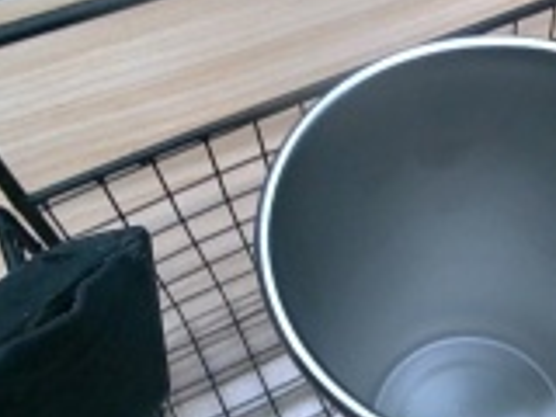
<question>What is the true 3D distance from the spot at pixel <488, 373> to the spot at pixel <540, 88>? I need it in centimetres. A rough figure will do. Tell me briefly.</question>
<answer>Close to 10 centimetres.</answer>
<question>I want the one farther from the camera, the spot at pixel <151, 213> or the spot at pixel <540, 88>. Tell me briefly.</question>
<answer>The spot at pixel <151, 213> is deeper.</answer>
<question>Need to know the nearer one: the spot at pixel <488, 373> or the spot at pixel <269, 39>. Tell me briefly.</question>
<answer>The spot at pixel <488, 373> sits closer.</answer>
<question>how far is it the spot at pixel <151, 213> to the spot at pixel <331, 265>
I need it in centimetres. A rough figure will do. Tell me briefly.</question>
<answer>Roughly 12 centimetres in a straight line.</answer>
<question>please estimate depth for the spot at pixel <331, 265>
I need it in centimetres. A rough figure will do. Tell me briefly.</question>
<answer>Somewhere near 16 centimetres.</answer>
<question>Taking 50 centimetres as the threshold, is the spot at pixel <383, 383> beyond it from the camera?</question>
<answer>nope</answer>
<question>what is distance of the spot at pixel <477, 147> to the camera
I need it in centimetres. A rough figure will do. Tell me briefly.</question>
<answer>Approximately 16 centimetres.</answer>
